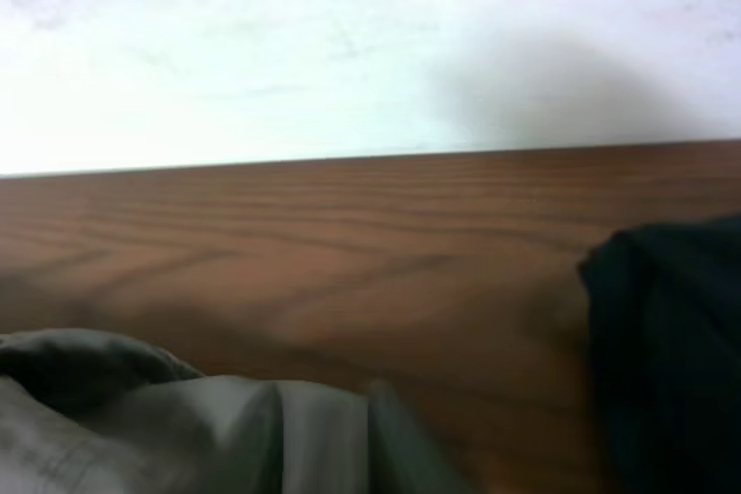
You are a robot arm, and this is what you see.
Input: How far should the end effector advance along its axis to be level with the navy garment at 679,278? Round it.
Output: Approx. 4 centimetres
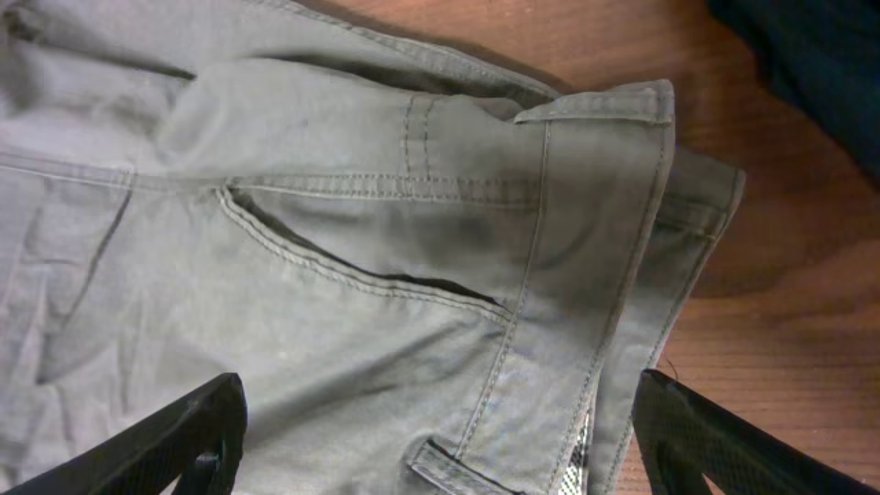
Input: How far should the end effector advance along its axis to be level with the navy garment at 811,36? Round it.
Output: Approx. 11 centimetres
